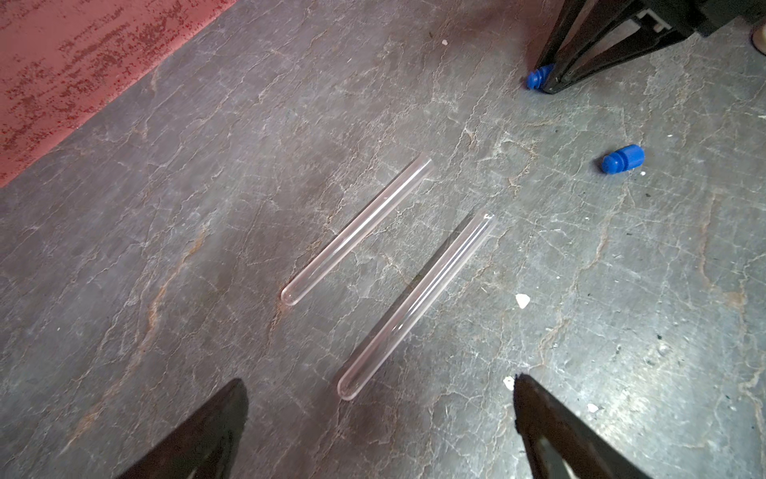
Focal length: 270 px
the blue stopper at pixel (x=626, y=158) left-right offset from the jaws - right: 170 mm
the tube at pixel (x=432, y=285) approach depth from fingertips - 93 mm
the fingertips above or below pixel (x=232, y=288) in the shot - below
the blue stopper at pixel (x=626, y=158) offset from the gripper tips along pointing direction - 127 mm
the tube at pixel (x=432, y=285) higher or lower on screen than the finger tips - higher
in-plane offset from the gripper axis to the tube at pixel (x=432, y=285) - right: 36 mm, down: 26 mm
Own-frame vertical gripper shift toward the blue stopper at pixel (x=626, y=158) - up
